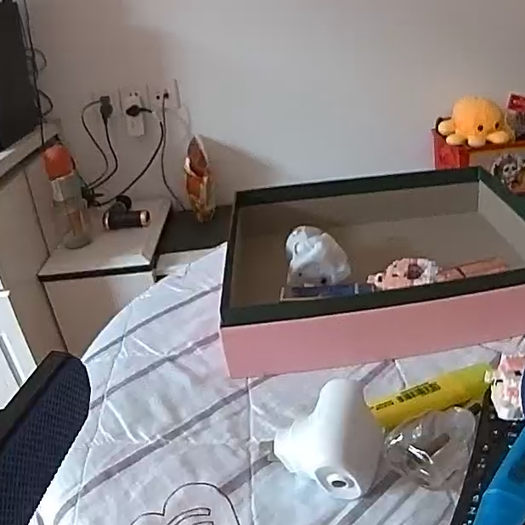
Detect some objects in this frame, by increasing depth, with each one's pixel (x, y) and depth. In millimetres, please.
white plastic device: [338, 446], 243 mm
clear plastic package: [431, 449], 269 mm
yellow tube: [467, 385], 309 mm
white plush toy: [315, 257], 430 mm
orange octopus plush: [477, 122], 1314 mm

